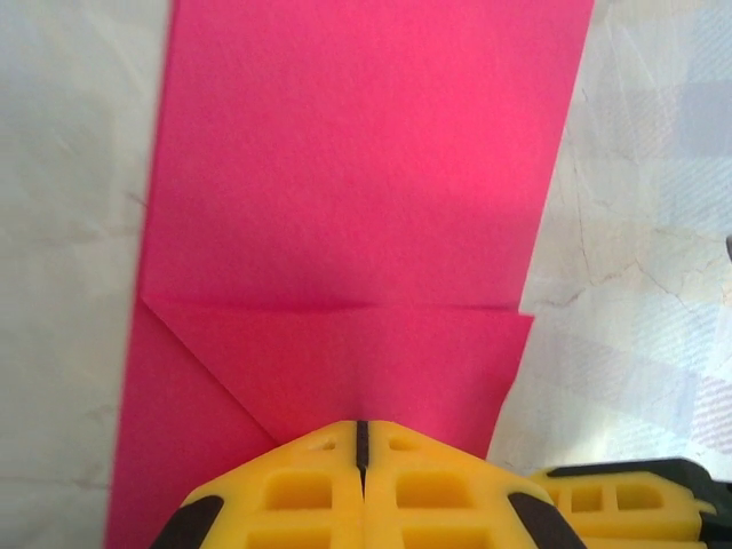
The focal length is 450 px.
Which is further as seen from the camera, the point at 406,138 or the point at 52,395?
the point at 406,138

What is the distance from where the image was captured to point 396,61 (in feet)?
0.273

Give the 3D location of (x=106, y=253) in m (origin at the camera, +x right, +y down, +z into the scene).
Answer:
(-0.034, -0.003, 0.060)

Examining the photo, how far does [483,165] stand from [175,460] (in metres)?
0.087

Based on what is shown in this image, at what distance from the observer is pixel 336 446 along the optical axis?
0.257ft

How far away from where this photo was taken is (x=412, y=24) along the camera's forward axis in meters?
0.084

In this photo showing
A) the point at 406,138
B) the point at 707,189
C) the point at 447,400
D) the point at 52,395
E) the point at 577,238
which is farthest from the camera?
the point at 707,189

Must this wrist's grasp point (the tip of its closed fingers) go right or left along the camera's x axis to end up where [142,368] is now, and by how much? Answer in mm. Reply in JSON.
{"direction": "left", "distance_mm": 33}

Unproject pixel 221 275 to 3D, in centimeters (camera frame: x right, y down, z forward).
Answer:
(-2.2, 0.0, 7.0)

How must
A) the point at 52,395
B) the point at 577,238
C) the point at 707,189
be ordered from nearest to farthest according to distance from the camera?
the point at 52,395
the point at 577,238
the point at 707,189

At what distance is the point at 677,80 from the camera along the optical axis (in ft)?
0.536

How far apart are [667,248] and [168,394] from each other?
0.203 metres

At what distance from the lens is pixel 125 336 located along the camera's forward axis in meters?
0.063

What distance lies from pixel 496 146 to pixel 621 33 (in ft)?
0.221

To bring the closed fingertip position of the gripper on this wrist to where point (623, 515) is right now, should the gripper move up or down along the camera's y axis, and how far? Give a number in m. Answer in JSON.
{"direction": "down", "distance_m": 0.021}

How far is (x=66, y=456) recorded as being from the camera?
62 mm

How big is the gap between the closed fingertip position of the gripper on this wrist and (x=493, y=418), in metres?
0.051

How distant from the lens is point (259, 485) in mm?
66

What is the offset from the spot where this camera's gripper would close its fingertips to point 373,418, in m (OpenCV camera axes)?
(0.002, -0.005, 0.004)

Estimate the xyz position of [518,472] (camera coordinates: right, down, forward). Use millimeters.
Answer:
(51, 64, 144)

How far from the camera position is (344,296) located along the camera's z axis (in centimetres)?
8.6

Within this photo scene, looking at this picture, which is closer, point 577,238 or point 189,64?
point 189,64

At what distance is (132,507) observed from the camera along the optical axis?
0.225ft

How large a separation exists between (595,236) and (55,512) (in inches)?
6.03

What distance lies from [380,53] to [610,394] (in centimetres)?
16.5

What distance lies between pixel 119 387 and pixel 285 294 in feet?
0.094

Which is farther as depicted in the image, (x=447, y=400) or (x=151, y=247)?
(x=447, y=400)
